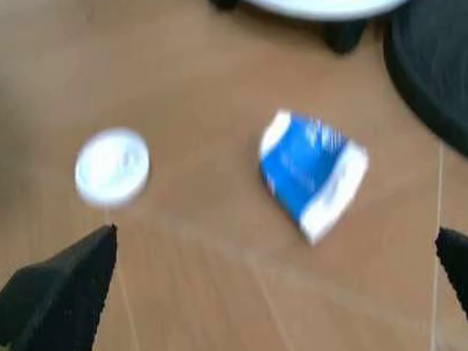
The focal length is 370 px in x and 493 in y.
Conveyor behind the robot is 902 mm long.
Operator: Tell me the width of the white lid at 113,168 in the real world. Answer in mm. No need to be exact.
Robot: 95
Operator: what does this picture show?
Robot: A blurry wrist-camera view of a brown surface with a small round white object, a blue and white packet, and parts of dark objects around the edges.
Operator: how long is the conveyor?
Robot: 902 mm
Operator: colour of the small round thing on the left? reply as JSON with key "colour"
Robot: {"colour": "white"}
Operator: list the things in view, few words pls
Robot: round white object, blue and white packet, black rounded object, white object at top, gripper fingers, brown surface
